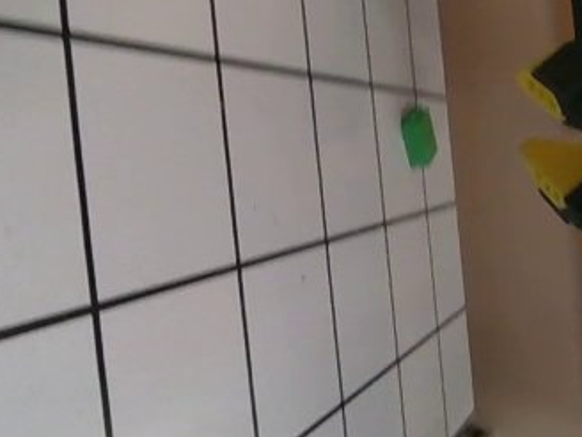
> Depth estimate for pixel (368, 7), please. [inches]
about 20.3 inches
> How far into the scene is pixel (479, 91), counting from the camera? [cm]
about 71.4 centimetres
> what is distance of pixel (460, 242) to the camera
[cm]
about 73.4 centimetres
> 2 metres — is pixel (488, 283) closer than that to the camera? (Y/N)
Y
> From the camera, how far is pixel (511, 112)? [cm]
about 70.6 centimetres
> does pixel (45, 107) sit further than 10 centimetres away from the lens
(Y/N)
Y
